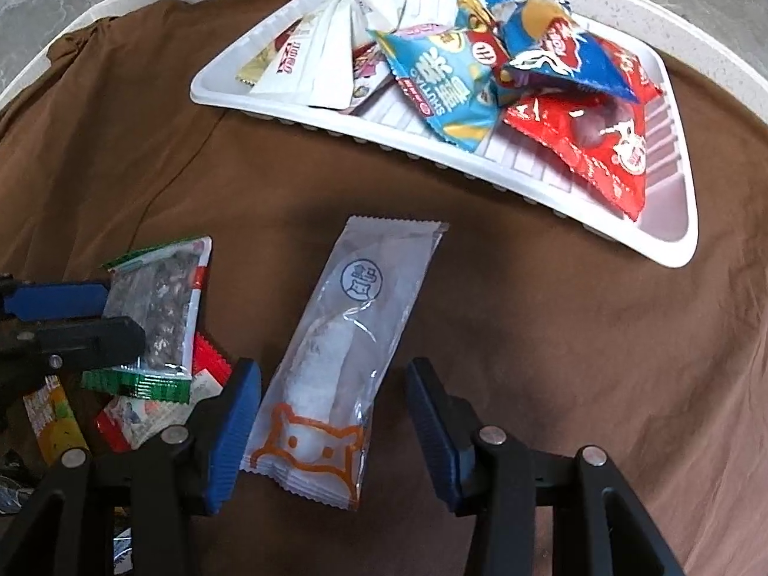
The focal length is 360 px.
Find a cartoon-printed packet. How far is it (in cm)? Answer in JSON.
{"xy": [308, 438], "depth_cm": 11.1}
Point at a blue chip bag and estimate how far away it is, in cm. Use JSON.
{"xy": [442, 72], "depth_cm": 14.1}
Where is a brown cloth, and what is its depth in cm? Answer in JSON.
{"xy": [570, 340], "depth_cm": 11.7}
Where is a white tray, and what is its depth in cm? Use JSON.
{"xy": [551, 175], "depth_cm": 14.6}
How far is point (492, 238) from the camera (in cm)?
14.0
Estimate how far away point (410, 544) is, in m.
0.099
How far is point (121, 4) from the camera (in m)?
0.346
